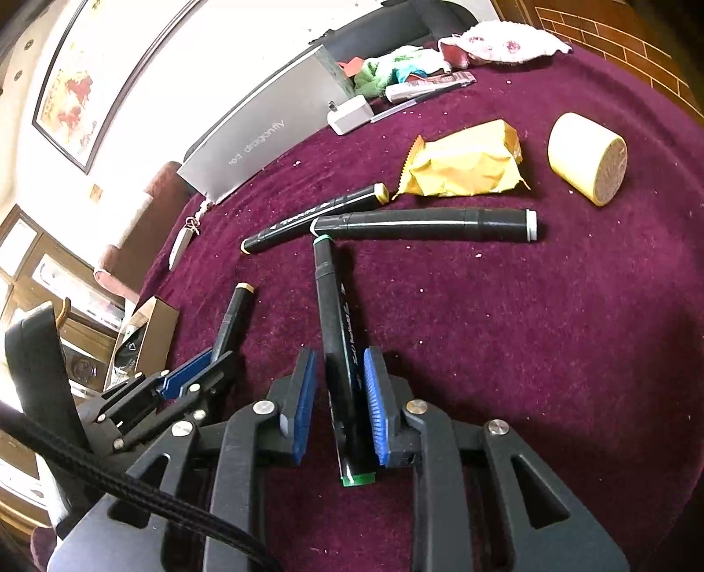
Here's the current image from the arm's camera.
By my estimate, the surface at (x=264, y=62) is 106.5 cm from the camera.
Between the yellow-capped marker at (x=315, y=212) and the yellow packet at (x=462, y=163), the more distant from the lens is the yellow-capped marker.
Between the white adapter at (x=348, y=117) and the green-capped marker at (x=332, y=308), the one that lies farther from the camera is the white adapter.
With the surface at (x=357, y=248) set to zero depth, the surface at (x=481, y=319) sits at -6.6 cm.
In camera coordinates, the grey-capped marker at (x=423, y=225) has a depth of 13.5 cm.
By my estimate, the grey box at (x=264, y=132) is 31.4 cm from the camera.
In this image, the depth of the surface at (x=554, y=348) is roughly 7.9 cm.
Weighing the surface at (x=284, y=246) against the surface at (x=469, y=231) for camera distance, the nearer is the surface at (x=469, y=231).
